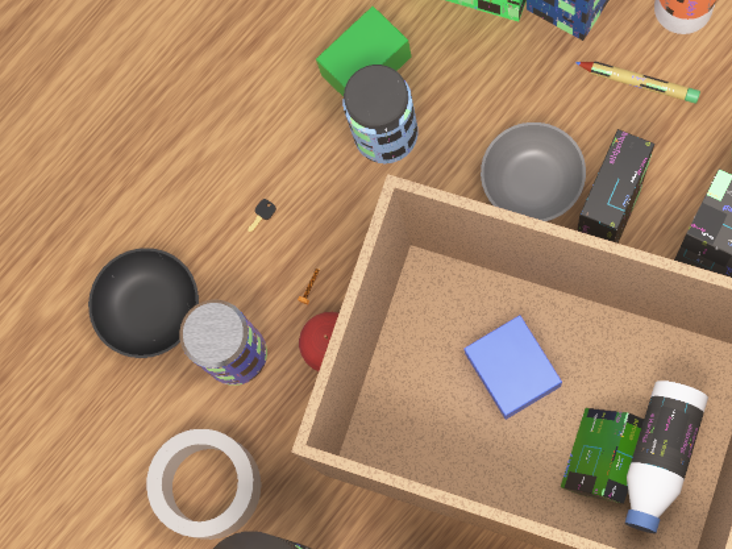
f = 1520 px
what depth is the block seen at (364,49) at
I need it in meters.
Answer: 1.55
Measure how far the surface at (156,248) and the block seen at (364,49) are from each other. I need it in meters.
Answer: 0.30
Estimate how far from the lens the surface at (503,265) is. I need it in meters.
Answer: 1.50
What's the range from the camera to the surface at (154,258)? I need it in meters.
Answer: 1.56
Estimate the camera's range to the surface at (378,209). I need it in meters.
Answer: 1.34
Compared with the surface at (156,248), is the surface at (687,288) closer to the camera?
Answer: Yes.
